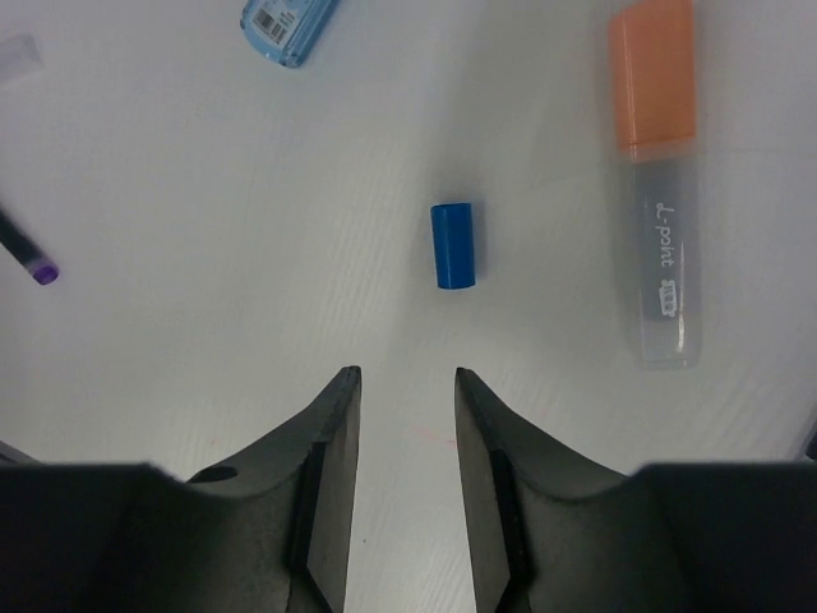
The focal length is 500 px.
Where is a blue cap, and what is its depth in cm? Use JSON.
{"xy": [453, 247], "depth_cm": 18.5}
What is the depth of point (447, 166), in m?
0.188
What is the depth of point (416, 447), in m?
0.228
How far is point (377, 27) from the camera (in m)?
0.181
